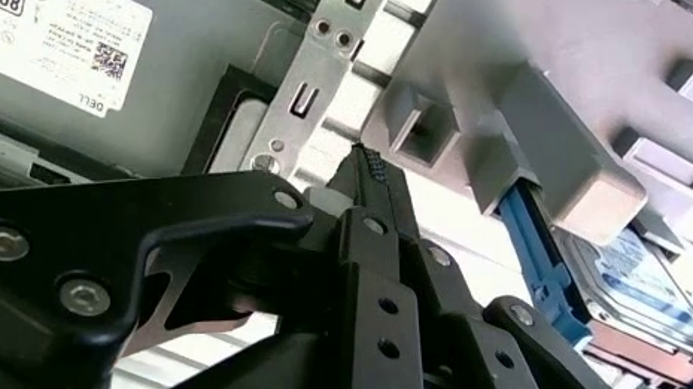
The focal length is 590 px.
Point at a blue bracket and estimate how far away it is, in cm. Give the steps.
Position in the image: (547, 277)
Edges: (525, 275), (560, 261)
Size in pixels = sqrt((560 - 525)**2 + (275 - 261)**2) = 38 px
Real size ~ 1.8 cm
Distance from the camera = focal length * real size / size in pixels = 590 * 1.8 / 38 = 27.9 cm
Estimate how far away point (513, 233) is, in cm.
31.8
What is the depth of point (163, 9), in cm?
18.3
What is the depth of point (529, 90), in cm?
32.1
